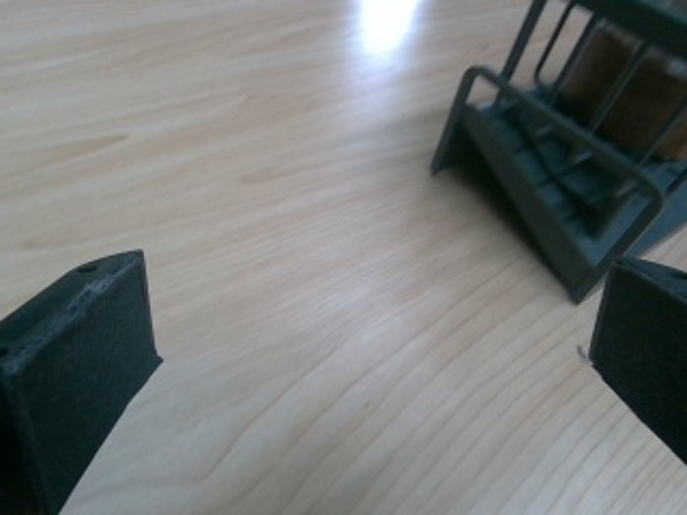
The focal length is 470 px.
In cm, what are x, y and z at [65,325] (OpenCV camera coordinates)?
(-3.9, 0.9, 6.4)

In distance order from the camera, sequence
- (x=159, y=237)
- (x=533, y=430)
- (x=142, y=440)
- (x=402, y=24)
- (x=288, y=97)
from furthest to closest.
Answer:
(x=402, y=24) → (x=288, y=97) → (x=159, y=237) → (x=533, y=430) → (x=142, y=440)

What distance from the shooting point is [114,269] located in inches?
3.07

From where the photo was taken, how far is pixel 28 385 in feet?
0.187

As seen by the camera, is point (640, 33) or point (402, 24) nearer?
point (640, 33)

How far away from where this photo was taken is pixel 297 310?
174 millimetres

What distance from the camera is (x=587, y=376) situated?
0.575ft

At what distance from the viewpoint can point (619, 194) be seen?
0.579 ft

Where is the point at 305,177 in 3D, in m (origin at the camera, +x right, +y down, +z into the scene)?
(-0.018, -0.039, 0.224)

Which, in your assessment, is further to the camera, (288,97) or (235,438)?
(288,97)

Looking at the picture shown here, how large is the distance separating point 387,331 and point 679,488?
0.347 ft

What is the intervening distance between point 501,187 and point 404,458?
15.2 centimetres

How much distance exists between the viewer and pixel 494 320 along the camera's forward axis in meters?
0.185

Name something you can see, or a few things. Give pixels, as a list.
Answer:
- dark wire rack [561,202]

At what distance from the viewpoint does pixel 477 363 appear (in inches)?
6.76

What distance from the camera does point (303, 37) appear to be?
1.043 feet

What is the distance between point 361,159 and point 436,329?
102mm

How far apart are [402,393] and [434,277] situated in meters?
0.055
